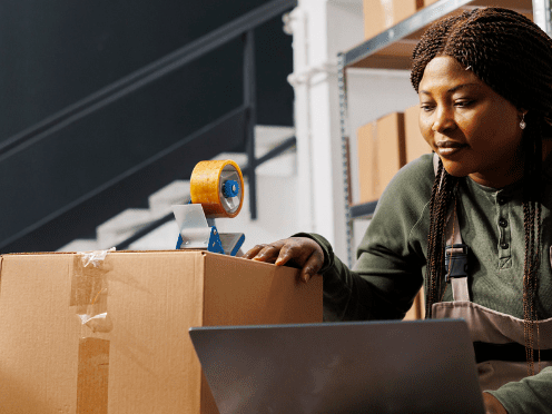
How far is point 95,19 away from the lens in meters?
4.92

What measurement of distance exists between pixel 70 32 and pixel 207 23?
0.83 meters

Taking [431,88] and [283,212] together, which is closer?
[431,88]

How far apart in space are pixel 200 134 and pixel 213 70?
911 millimetres

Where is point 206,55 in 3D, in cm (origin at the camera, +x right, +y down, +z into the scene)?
(-42, -91, 523)

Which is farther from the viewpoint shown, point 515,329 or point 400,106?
point 400,106

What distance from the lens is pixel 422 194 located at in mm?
1245

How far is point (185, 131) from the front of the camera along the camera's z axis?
5118mm

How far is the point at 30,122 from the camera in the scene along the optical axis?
469 centimetres

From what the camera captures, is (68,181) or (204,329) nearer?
(204,329)

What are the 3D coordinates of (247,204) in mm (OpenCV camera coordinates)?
(-139, -14, 4282)

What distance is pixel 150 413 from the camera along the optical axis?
0.82 m

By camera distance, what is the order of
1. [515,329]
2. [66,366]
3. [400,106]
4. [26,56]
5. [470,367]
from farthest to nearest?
[26,56]
[400,106]
[515,329]
[66,366]
[470,367]

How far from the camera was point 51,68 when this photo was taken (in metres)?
4.78

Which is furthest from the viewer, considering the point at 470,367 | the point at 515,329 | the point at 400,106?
the point at 400,106

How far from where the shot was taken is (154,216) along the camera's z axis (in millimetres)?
4416

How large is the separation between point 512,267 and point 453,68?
268 mm

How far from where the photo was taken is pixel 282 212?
4.24 metres

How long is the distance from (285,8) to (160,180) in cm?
107

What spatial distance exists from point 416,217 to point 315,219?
2.93 m

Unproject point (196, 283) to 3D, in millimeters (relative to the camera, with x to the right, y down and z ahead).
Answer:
(-73, 69, 803)

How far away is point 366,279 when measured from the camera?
1.27m

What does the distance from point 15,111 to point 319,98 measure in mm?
1719
